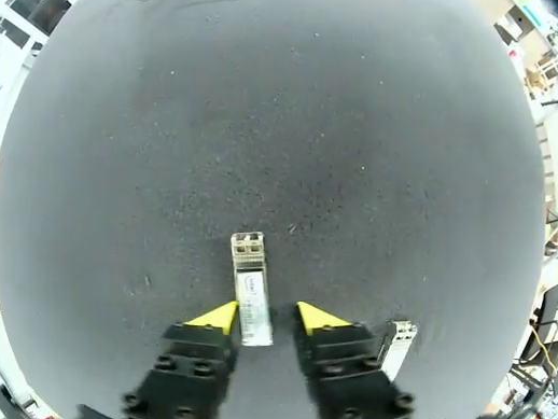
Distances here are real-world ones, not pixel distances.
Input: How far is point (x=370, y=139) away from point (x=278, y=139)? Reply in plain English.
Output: approx 4.8 cm
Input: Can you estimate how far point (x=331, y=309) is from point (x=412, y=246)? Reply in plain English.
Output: Just about 5.5 cm.
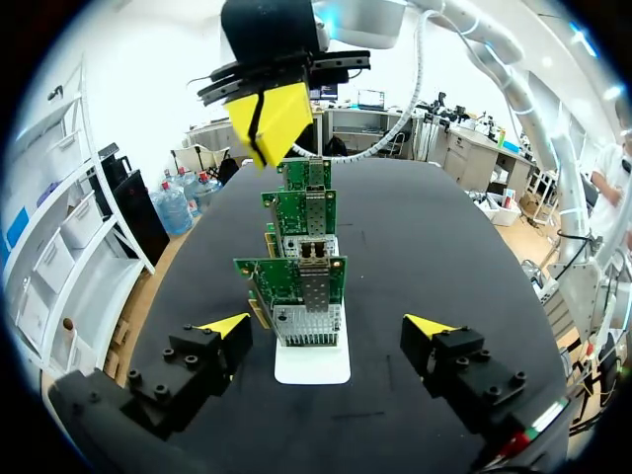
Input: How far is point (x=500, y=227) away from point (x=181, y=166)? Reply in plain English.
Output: approx 341.6 cm
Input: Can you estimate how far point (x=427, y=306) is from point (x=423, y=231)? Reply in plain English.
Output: Just about 16.7 cm.
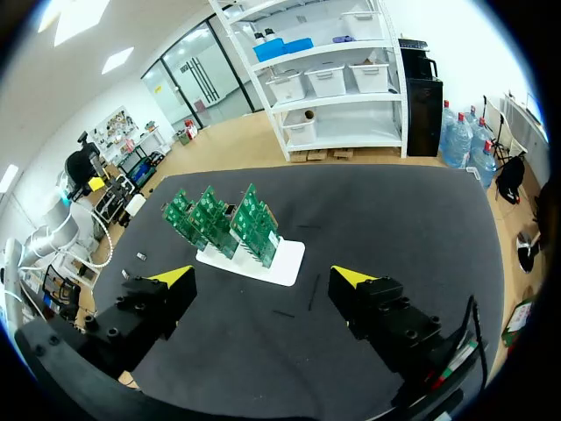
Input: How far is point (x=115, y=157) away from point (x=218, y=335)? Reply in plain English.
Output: approx 444.7 cm
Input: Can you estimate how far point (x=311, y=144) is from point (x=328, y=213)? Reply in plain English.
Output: Just about 136.1 cm.
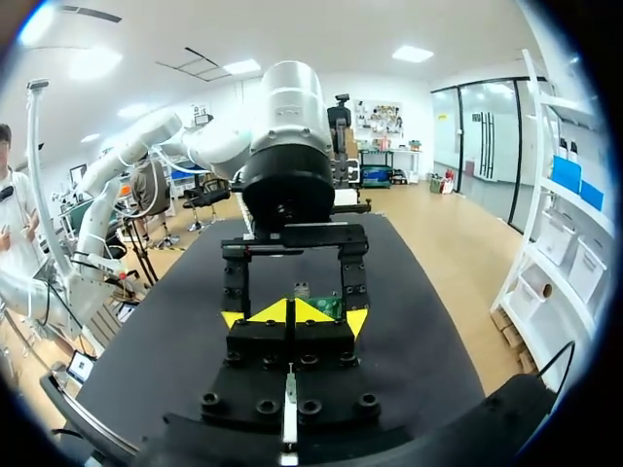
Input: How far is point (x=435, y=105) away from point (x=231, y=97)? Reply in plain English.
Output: approx 462.8 cm
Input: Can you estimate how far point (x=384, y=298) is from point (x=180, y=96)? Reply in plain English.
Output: Just about 556.2 cm.
